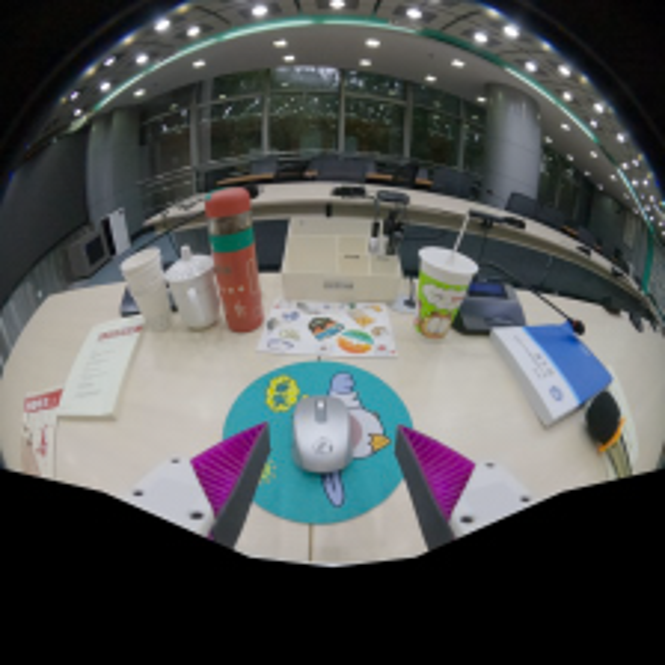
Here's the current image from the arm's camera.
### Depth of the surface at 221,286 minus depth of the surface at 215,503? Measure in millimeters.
How much farther the surface at 221,286 is than the surface at 215,503 from the camera: 289 millimetres.

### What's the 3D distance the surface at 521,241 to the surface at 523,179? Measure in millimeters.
Going straight from the surface at 521,241 to the surface at 523,179 covers 2395 millimetres.

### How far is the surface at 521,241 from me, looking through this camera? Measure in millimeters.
The surface at 521,241 is at a depth of 1408 millimetres.

